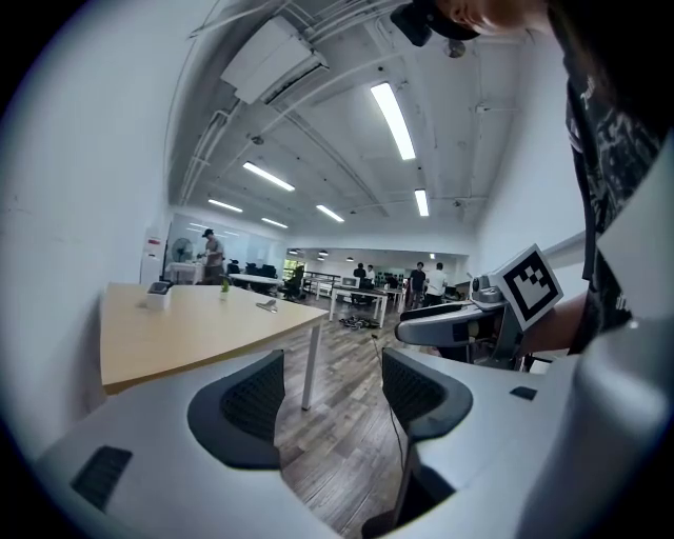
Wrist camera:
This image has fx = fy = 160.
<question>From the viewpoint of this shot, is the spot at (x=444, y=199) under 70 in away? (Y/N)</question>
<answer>N.</answer>
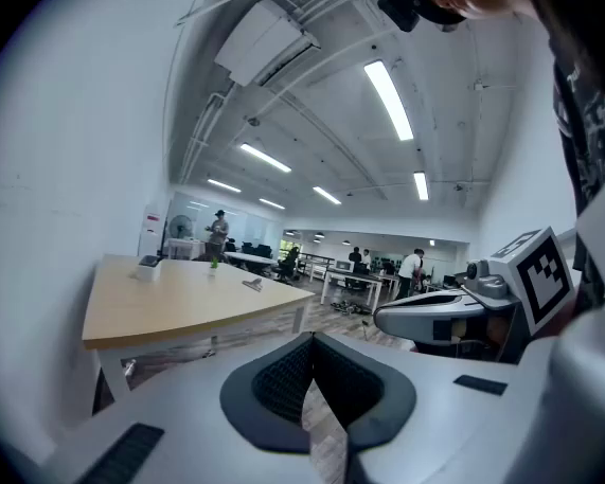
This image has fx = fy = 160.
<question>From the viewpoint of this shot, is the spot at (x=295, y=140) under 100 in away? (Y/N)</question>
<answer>N.</answer>
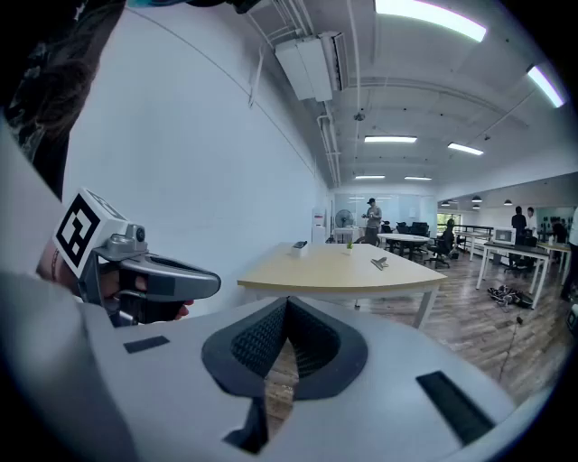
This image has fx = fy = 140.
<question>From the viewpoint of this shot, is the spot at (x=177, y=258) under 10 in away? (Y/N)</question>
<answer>N.</answer>
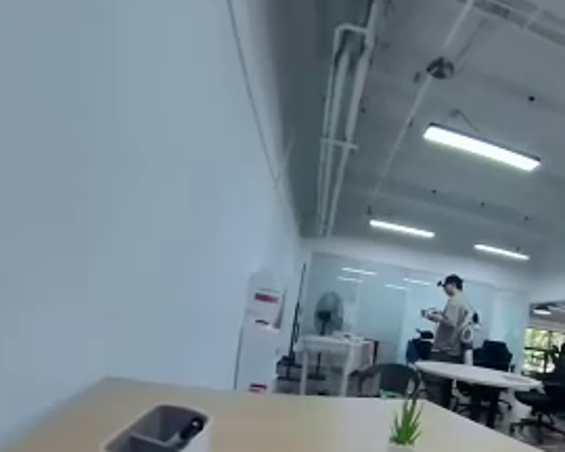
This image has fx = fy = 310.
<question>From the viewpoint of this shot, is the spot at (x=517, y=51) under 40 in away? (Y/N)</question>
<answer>N.</answer>
